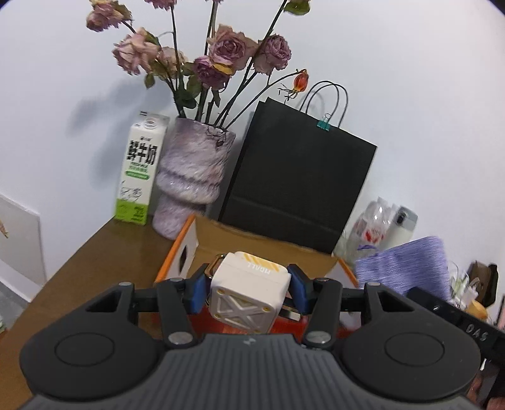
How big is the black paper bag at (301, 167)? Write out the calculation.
Real span ≈ 24.5 cm
Edge pixels: (275, 238), (317, 126)
Span in the image = √((317 − 275)² + (238 − 126)²) = 120 px
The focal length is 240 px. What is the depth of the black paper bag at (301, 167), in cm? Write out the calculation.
Distance = focal length × real span ÷ span in the image = 240 × 24.5 ÷ 120 = 49.0 cm
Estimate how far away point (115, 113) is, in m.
0.48
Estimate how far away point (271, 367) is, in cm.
4.8
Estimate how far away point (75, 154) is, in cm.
49.7
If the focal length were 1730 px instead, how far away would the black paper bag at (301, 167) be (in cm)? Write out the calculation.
Distance = focal length × real span ÷ span in the image = 1730 × 24.5 ÷ 120 = 353.2 cm
